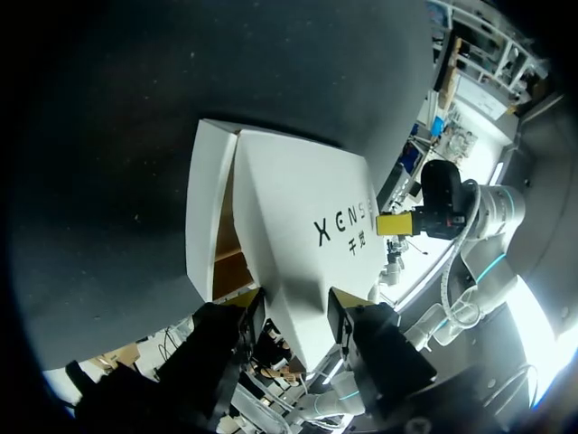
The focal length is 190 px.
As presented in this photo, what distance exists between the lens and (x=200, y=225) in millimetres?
111

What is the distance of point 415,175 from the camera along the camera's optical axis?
11.506 feet

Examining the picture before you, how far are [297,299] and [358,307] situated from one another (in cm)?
3.4

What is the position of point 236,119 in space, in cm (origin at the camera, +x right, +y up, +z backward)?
(-4.1, 7.0, -10.9)

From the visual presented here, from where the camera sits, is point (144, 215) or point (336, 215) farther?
point (336, 215)

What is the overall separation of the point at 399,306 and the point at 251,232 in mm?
5226

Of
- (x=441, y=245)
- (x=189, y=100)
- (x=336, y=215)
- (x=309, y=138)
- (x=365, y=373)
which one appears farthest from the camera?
(x=441, y=245)

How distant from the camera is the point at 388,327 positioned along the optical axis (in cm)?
6.7

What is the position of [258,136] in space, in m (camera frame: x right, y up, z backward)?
(-0.020, 0.045, -0.089)

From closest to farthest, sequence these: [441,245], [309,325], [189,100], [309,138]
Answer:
[189,100], [309,325], [309,138], [441,245]

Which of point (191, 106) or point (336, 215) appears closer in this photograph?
point (191, 106)

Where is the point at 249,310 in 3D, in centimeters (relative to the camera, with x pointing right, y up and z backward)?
(-2.3, -4.2, -8.3)

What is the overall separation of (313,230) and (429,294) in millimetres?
4993

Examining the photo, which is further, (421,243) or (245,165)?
(421,243)

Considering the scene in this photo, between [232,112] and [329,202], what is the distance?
94mm

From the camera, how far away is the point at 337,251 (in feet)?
0.464

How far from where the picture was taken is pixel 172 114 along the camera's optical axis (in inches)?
2.93

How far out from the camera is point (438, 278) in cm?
345.5

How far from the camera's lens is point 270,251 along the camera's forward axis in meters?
0.091

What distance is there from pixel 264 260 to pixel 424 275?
4950mm

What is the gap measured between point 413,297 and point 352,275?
16.429 feet

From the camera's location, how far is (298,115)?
14.8 cm

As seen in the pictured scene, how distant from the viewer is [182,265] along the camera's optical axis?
14.7cm
